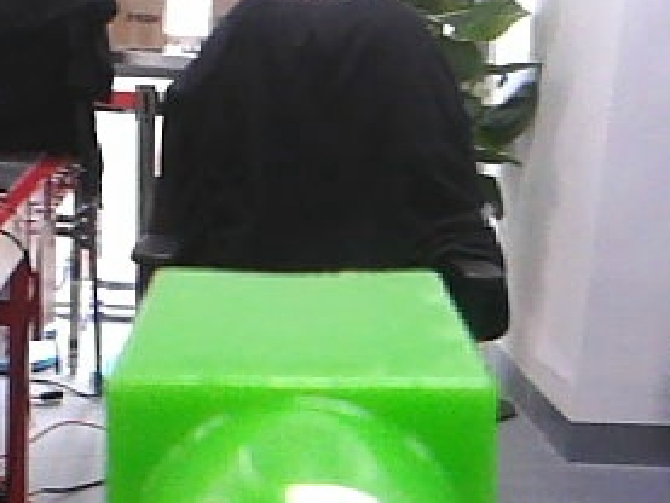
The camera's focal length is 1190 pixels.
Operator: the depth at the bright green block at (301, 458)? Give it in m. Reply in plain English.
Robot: The distance from the camera to the bright green block at (301, 458) comes out to 0.09 m.
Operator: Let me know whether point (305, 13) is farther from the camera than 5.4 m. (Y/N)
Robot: N
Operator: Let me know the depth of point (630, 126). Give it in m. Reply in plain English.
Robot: The distance from the camera to point (630, 126) is 2.93 m.
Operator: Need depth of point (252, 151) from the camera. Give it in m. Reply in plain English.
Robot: Seen from the camera, point (252, 151) lies at a depth of 2.19 m.
